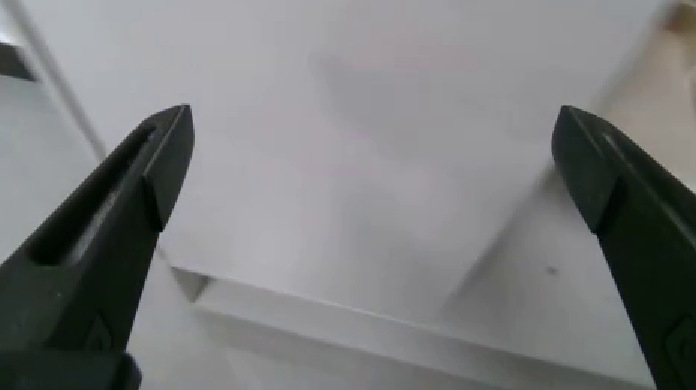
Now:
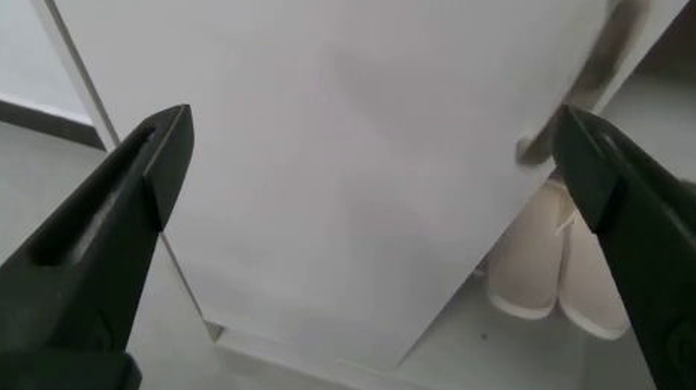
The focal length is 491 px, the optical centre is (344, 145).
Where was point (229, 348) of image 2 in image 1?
[214, 311]
